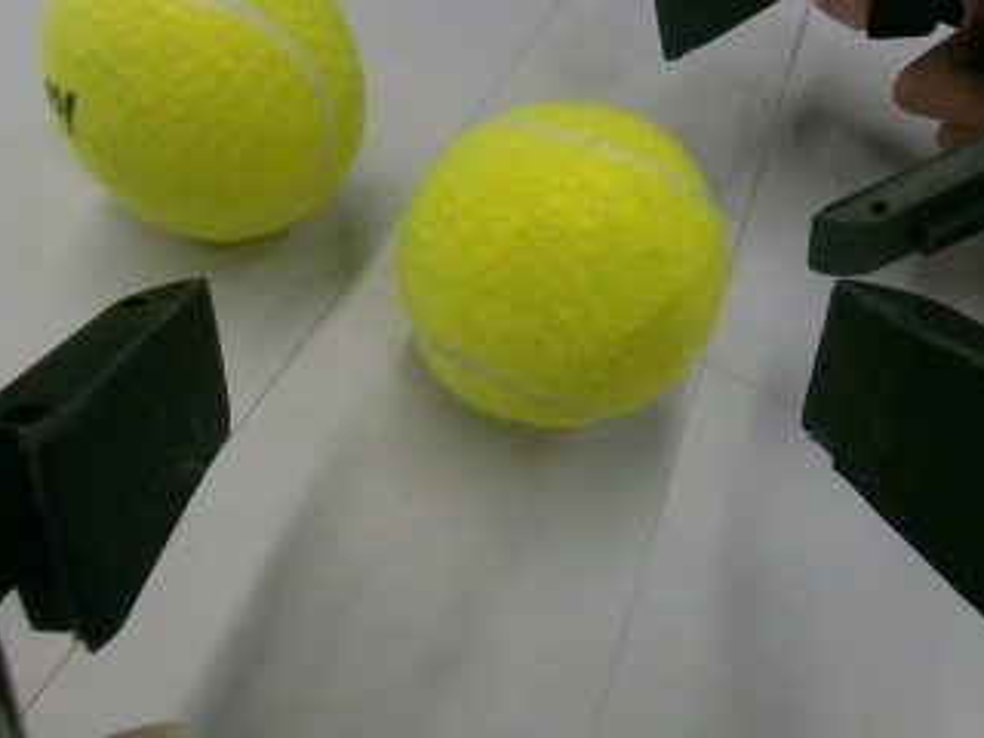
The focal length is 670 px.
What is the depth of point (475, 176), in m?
0.12
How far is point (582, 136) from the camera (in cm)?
11.7
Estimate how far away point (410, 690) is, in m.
0.12
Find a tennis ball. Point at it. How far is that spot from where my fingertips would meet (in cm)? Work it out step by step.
Where the fingertips would meet: pixel (532, 381), depth ≈ 11.2 cm
Tennis ball: pixel (561, 241), depth ≈ 11.0 cm
Forward = object depth - fingertip depth = 11.0 - 11.2 = -0.2 cm
Right of the fingertips ≈ 0.5 cm
Down from the fingertips ≈ -2.3 cm
Distance = √(forward² + right² + down²) = √((-0.2)² + 0.5² + (-2.3)²) = 2.4 cm
